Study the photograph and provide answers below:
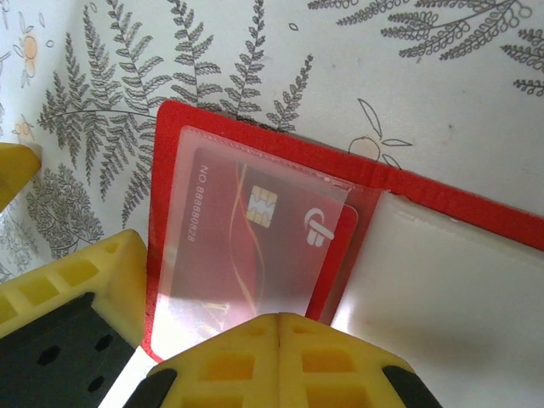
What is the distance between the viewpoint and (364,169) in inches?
3.40

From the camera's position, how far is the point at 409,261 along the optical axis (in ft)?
0.269

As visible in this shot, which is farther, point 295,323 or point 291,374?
point 295,323

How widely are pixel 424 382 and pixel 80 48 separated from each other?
0.596ft

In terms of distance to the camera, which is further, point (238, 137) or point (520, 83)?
point (238, 137)

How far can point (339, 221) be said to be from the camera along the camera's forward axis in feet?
0.298

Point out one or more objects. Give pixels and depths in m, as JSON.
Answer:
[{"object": "flat red folding wallet", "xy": [256, 137], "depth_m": 0.100}, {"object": "gold chip", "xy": [262, 206], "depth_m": 0.102}]

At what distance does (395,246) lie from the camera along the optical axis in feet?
0.272

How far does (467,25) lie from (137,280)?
0.126m

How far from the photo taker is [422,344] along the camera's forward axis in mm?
84

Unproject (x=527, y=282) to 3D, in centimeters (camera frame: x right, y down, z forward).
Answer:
(5.4, 1.7, 7.0)

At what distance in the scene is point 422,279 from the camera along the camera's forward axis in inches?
3.19

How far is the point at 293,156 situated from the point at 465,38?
49 millimetres

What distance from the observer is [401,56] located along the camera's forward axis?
8.0 cm

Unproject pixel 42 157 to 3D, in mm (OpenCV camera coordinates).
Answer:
(-128, -25, 180)

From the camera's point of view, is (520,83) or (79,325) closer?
(520,83)

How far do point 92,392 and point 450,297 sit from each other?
4.52 inches

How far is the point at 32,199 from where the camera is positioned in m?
0.194
